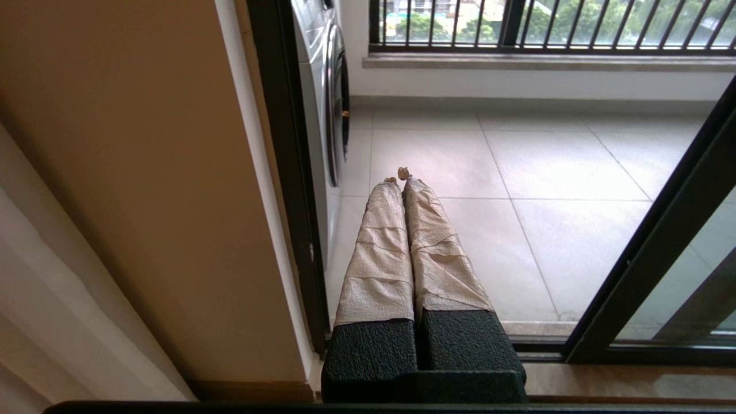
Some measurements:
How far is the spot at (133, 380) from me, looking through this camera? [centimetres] 64.3cm.
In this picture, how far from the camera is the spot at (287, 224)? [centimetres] 70.8cm.
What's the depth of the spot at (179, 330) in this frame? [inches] 30.5in.
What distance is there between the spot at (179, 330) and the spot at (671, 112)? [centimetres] 233.2cm.
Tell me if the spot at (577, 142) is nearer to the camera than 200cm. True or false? True.
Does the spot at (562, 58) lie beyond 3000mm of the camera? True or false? False.
